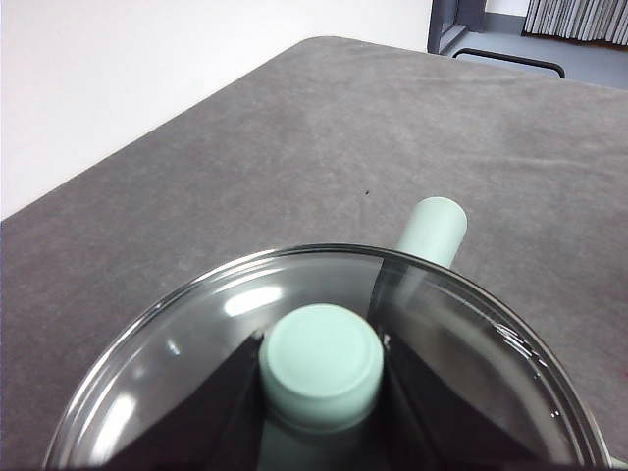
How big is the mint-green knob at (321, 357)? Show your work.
Real size ≈ 2.8 cm
Edges: (321, 304), (321, 432)
Apparent size = 432 − 304 = 128 px
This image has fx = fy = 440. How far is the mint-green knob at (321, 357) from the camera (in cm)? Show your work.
Depth = focal length × real size ÷ apparent size = 440 × 2.8 ÷ 128 = 9.6 cm
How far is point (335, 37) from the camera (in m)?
0.778
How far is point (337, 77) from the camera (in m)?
0.659
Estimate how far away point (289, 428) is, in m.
0.098
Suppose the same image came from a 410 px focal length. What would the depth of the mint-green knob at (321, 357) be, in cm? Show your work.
Depth = focal length × real size ÷ apparent size = 410 × 2.8 ÷ 128 = 9.0 cm
